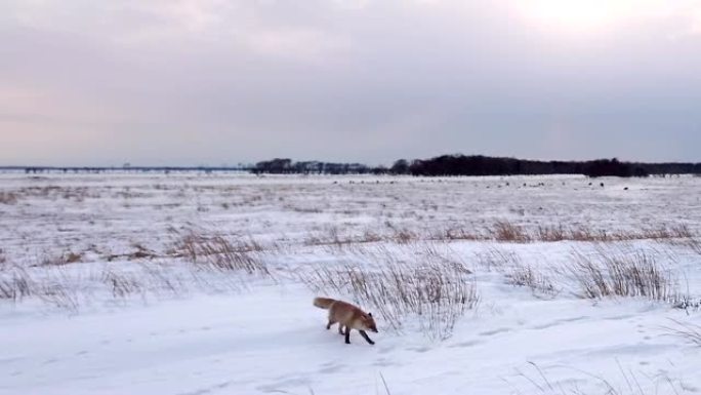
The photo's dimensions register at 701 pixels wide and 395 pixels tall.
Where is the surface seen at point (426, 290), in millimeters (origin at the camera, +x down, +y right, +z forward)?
(1071, 877, 6305)

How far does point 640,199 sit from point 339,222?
2464 cm

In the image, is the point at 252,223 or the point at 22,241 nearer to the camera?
the point at 22,241

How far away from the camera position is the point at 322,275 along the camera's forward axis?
26.8ft

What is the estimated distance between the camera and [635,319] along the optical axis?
538cm

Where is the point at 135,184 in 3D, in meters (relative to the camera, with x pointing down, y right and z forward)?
(-1.59, -25.68, 65.69)

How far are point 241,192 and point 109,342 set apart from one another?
145 feet

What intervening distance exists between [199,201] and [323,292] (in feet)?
99.2

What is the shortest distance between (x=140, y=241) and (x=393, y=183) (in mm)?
57357

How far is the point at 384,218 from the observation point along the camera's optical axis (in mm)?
24281

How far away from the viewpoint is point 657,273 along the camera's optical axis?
22.9 feet

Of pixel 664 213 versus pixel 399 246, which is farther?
pixel 664 213

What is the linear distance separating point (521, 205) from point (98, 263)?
2621 cm

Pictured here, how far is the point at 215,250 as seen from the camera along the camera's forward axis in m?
10.6

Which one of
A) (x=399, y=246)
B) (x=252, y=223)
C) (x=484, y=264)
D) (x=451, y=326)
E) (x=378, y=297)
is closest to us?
(x=451, y=326)

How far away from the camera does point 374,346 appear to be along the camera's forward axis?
492cm

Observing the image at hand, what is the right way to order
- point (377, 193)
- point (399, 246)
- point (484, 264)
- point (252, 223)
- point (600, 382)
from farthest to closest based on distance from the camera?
point (377, 193) → point (252, 223) → point (399, 246) → point (484, 264) → point (600, 382)

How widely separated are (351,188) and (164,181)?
35386 millimetres

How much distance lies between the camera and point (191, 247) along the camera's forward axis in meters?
11.0

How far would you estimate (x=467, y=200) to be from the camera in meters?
36.6

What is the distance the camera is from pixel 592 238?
13000 millimetres

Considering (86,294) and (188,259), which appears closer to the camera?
(86,294)

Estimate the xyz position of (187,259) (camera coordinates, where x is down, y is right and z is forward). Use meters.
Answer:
(1.10, -2.94, 9.87)
